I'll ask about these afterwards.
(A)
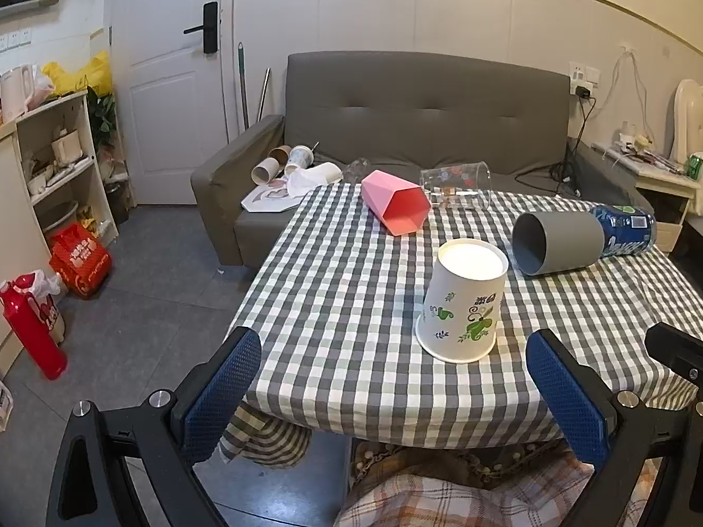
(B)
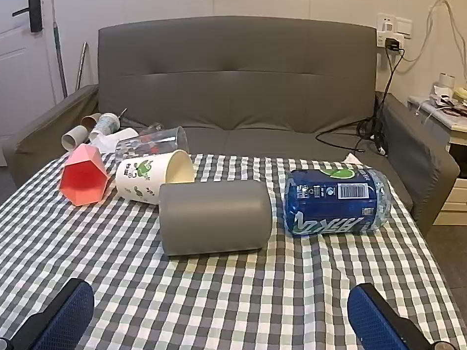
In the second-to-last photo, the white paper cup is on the right.
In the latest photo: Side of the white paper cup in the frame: left.
